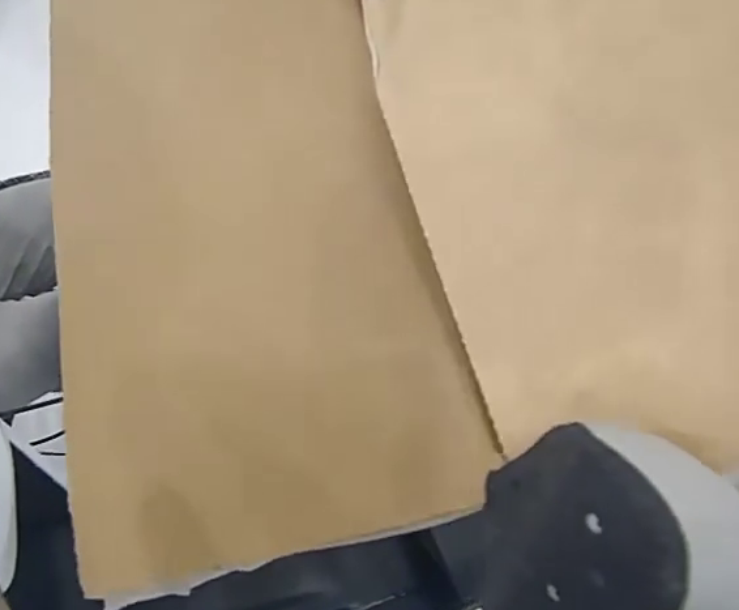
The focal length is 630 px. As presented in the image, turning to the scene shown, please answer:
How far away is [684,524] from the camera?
0.073m

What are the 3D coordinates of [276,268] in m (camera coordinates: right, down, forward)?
(-0.026, -0.009, 0.165)

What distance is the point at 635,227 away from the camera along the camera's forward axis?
4.73 inches

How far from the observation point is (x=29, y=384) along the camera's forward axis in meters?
0.760

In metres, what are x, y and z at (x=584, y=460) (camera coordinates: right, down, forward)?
(0.029, 0.021, 0.086)

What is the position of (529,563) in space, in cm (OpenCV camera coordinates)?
(2.3, 3.8, 8.8)

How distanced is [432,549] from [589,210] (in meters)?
0.598

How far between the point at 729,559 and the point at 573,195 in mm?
74

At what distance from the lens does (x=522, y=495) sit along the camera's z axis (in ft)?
0.302

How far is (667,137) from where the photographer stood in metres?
0.121

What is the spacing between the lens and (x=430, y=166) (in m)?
0.143

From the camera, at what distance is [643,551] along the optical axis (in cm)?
7.4

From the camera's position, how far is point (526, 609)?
8.7 cm

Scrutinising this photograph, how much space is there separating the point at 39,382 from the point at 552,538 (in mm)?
821

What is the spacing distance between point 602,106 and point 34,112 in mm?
2240

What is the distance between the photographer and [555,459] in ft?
0.293
